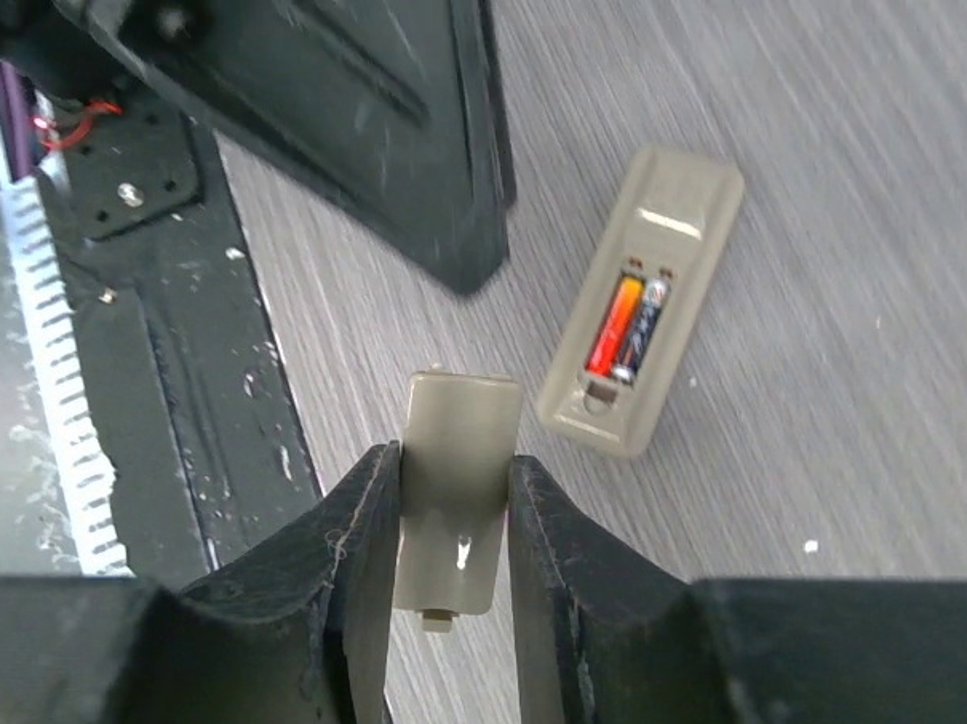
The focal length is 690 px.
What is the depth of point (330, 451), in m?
0.322
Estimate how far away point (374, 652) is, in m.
0.104
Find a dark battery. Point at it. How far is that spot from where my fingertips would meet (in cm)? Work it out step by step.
Where the fingertips would meet: pixel (453, 464), depth ≈ 14.9 cm
Dark battery: pixel (630, 358), depth ≈ 28.1 cm
Ahead = object depth − fingertip depth = 28.1 − 14.9 = 13.2 cm
Right of the fingertips ≈ 6.9 cm
Down from the fingertips ≈ -2.8 cm
Total distance = √(ahead² + right² + down²) = √(13.2² + 6.9² + (-2.8)²) = 15.2 cm
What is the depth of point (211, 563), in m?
0.324
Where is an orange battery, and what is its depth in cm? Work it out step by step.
Location: (630, 286)
Edge pixels: (596, 373), (635, 276)
Apparent size = √((635 − 596)² + (373 − 276)²) = 105 px
True size ≈ 4.3 cm
Depth = focal length × true size / apparent size = 690 × 4.3 / 105 = 28.3 cm
